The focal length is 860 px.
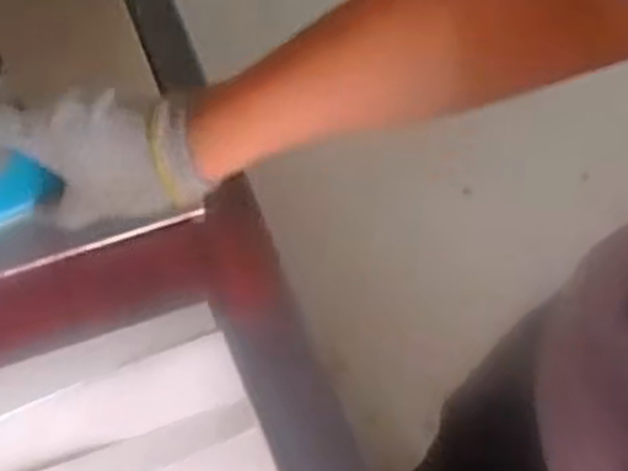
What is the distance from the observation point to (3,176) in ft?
1.63

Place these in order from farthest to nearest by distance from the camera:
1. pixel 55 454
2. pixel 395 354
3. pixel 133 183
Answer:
1. pixel 395 354
2. pixel 55 454
3. pixel 133 183

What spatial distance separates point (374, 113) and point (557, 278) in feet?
1.09

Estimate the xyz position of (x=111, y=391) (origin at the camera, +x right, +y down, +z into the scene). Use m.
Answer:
(-0.133, 0.102, 0.548)

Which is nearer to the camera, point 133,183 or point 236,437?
point 133,183

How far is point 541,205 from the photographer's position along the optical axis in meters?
0.71

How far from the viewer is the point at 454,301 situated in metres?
0.72

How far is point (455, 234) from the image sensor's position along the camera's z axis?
2.358 feet

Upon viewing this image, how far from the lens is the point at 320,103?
1.455 ft

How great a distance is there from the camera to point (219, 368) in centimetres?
55.9

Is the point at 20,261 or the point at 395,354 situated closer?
the point at 20,261

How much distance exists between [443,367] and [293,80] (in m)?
0.34

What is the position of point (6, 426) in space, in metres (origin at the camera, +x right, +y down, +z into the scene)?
(-0.198, 0.123, 0.533)

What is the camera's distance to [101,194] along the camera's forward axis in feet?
1.55

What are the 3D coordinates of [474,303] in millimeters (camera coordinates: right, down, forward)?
(129, 56, 720)

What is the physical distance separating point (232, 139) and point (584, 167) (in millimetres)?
351

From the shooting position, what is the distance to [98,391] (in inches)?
21.57

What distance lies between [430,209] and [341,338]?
12.7 centimetres

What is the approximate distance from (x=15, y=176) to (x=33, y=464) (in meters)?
0.18

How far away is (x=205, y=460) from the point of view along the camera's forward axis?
0.54 m

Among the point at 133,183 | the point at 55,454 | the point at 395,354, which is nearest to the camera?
the point at 133,183

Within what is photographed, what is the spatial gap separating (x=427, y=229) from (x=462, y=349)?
102mm

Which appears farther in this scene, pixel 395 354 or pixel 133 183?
pixel 395 354
